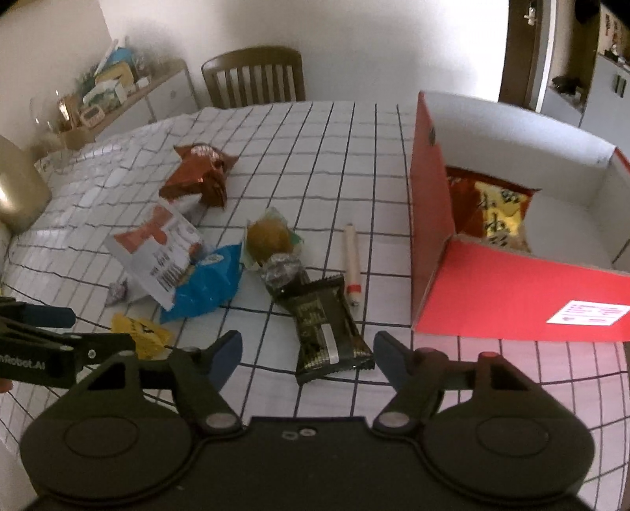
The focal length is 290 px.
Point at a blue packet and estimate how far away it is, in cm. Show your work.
Location: (213, 282)
Opposite edges: (192, 272), (217, 307)
Span in the image = √((217 − 192)² + (307 − 272)²) = 43 px
Real span ≈ 3.5 cm
Distance from the camera = focal length × real span / span in the image = 290 × 3.5 / 43 = 23.6 cm
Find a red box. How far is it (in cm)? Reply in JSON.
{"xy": [471, 288], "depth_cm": 14.8}
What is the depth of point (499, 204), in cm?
19.1
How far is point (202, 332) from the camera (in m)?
0.232
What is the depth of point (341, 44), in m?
0.830
